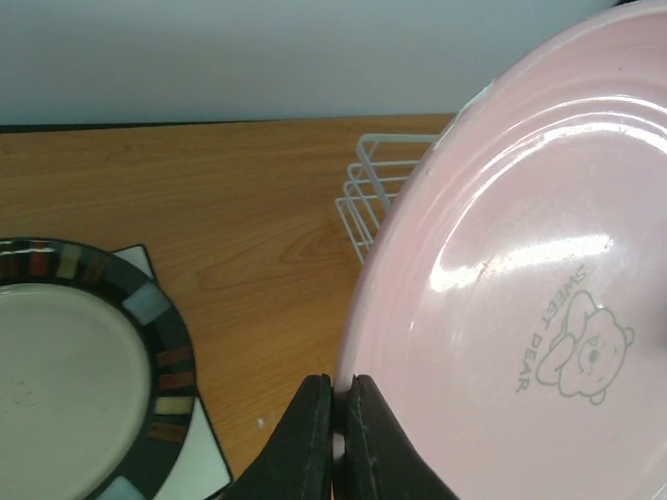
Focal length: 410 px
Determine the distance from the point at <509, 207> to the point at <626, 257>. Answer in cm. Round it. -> 6 cm
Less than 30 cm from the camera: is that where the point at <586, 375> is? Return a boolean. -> true
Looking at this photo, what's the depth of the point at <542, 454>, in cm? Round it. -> 14 cm
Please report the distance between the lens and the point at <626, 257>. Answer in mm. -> 140 mm
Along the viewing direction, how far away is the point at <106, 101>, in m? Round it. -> 0.43 m
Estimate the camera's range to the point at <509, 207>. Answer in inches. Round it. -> 5 in
